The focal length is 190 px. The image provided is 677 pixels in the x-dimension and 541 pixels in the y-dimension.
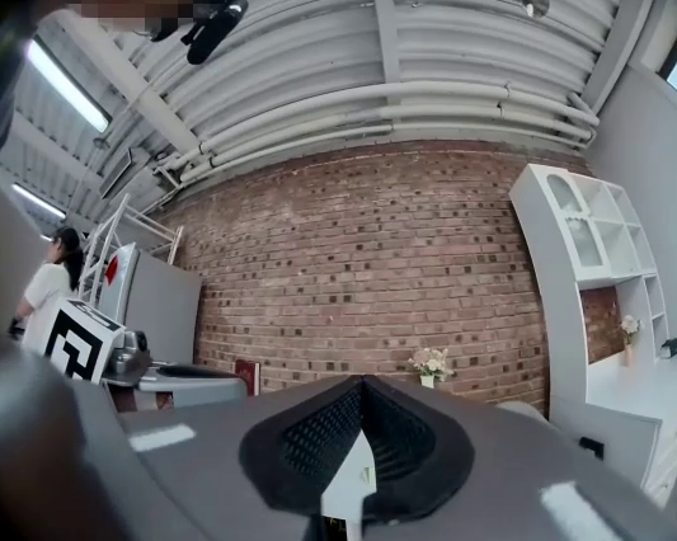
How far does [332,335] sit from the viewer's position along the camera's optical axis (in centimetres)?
95.3

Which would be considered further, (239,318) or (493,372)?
(239,318)

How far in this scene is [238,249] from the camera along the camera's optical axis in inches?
52.66

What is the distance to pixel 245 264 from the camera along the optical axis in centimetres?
126.8

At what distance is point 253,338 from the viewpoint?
1074mm

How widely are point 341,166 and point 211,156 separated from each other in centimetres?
119.1

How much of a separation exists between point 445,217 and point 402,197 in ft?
0.959

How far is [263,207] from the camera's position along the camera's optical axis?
140.5cm

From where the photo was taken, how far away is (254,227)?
1359 millimetres

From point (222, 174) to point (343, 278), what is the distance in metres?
1.783

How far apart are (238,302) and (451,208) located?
4.755 ft

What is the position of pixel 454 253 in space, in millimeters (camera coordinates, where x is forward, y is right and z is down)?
(909, 612, -97)

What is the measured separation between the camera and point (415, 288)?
0.909 meters

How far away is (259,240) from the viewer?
1.302 metres

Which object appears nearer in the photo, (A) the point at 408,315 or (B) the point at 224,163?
(A) the point at 408,315

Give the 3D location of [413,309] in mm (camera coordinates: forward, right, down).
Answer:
(882, 366, 190)

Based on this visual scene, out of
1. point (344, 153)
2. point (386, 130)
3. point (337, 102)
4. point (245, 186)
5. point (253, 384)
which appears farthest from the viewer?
point (245, 186)

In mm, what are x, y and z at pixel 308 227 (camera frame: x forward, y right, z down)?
(1217, -196, -271)

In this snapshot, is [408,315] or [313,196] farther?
[313,196]

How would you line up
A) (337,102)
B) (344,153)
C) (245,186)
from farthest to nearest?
(245,186) → (344,153) → (337,102)

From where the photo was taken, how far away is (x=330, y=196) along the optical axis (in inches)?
49.50

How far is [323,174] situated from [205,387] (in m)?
1.463

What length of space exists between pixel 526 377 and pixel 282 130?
2.169 m
